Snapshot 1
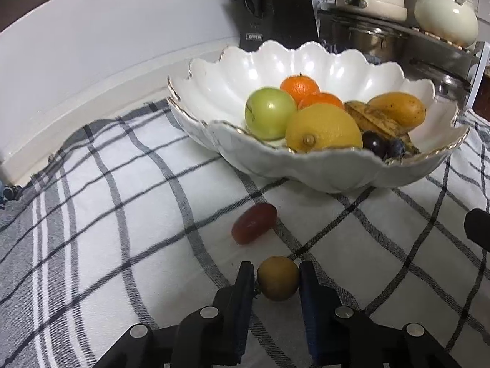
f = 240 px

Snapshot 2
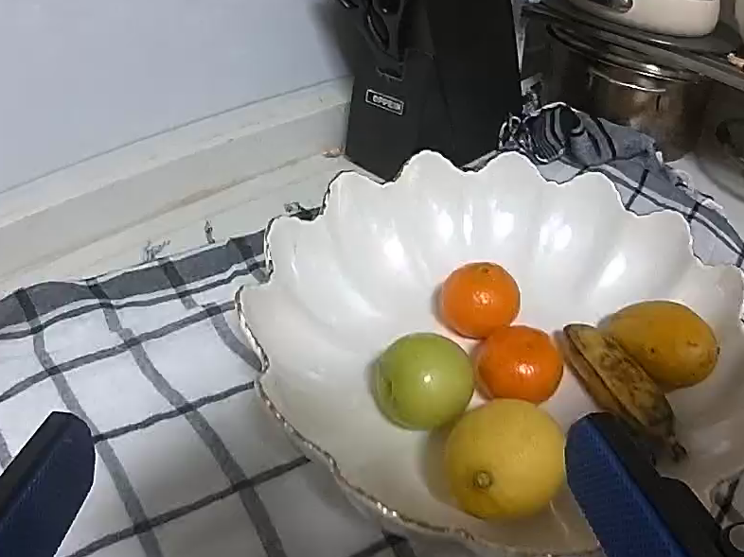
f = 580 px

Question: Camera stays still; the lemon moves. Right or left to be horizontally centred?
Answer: left

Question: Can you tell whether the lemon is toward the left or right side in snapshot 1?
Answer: right

